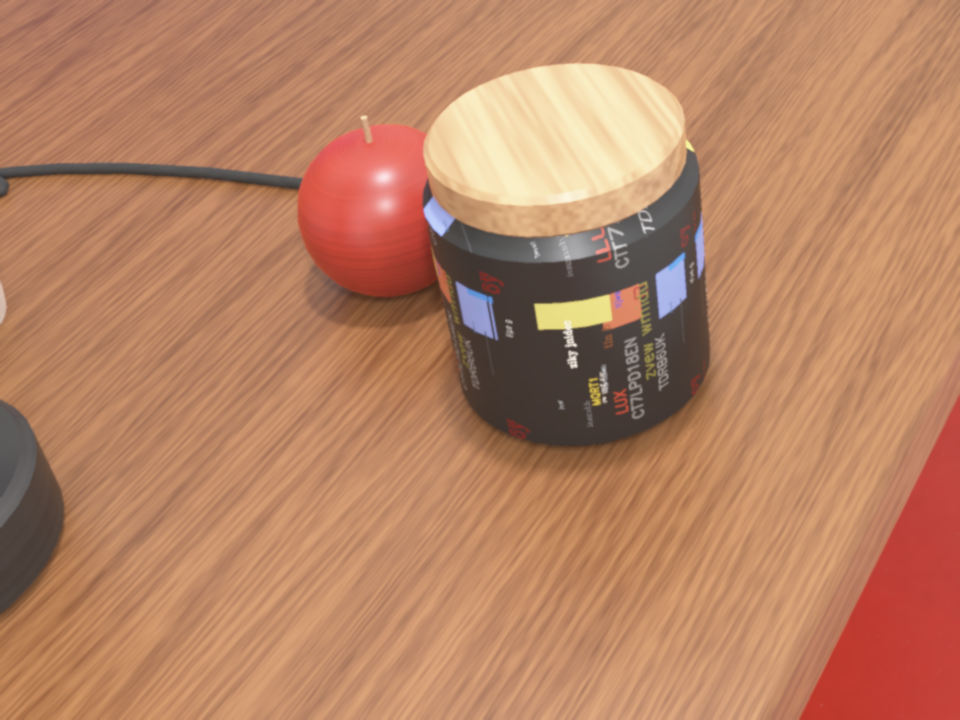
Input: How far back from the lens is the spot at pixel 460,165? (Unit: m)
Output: 0.427 m
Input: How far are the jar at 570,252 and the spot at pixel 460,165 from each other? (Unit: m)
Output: 0.044 m
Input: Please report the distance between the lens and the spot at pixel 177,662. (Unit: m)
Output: 0.426 m
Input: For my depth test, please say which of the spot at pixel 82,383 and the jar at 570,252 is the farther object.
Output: the spot at pixel 82,383
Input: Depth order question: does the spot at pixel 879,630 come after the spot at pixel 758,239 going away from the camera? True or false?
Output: true
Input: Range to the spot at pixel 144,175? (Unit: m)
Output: 0.657 m
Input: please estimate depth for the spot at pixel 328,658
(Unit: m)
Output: 0.419 m
